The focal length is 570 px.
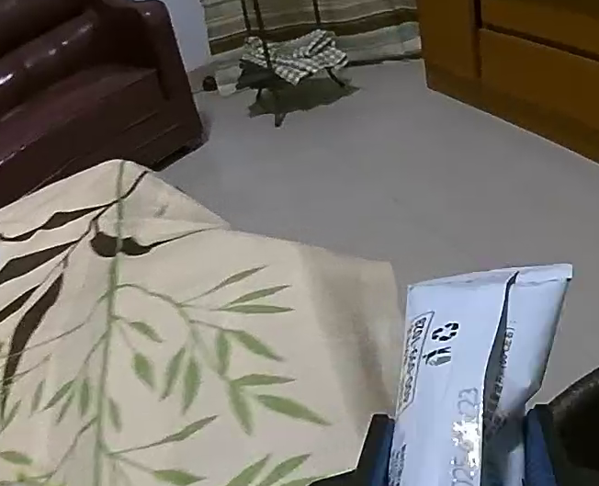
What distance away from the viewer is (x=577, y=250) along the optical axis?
1.060 metres

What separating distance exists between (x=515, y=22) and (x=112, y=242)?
1318 millimetres

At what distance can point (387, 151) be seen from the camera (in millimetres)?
1598

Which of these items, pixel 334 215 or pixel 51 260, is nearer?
pixel 51 260

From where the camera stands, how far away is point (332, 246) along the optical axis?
1294 mm

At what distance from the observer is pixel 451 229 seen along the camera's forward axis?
1.230 meters

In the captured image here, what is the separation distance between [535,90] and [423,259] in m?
0.612

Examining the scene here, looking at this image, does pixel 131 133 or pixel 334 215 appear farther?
pixel 131 133

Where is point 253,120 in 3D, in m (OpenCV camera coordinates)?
(-0.183, -0.443, 2.041)

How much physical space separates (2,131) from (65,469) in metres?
1.835

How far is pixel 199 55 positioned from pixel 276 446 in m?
2.442

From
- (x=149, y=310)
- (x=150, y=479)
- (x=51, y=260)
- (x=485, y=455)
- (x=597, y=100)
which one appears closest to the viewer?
(x=485, y=455)

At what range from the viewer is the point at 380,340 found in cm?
24.0

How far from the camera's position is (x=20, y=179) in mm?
1551

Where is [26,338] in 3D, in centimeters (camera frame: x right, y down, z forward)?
(-14.4, 4.4, 26.5)

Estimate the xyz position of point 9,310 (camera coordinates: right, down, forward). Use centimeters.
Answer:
(-18.0, 3.5, 31.1)

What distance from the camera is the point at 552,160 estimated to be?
53.28 inches

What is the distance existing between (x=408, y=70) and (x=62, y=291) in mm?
1986

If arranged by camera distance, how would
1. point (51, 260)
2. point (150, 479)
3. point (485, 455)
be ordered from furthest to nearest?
point (51, 260) → point (150, 479) → point (485, 455)

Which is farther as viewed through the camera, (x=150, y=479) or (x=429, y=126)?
(x=429, y=126)

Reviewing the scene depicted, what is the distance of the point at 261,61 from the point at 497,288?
1.945m

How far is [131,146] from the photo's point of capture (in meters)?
1.781

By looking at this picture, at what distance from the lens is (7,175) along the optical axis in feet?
4.992
